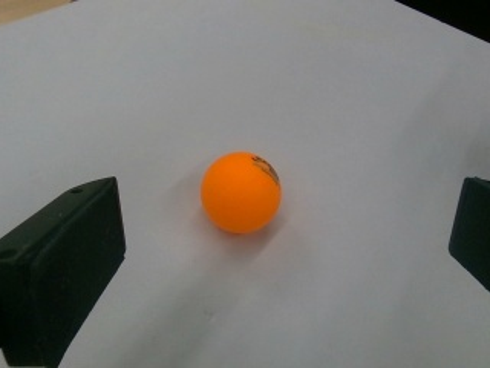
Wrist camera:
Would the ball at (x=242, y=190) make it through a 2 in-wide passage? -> Yes
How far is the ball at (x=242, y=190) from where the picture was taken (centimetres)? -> From the lens, the ball at (x=242, y=190) is about 15.3 cm away.
